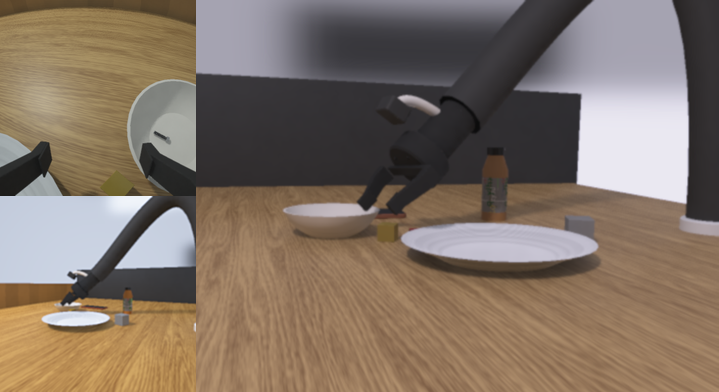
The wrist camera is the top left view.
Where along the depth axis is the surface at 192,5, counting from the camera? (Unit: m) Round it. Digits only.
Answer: 0.28
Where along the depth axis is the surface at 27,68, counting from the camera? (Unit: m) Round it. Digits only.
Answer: 0.24
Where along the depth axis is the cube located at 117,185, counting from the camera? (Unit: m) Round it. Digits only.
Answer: 0.11
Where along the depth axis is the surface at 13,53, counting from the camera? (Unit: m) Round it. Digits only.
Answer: 0.28
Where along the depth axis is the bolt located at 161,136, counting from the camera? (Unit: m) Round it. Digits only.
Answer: 0.15
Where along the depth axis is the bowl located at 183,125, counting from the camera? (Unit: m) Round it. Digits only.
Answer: 0.16
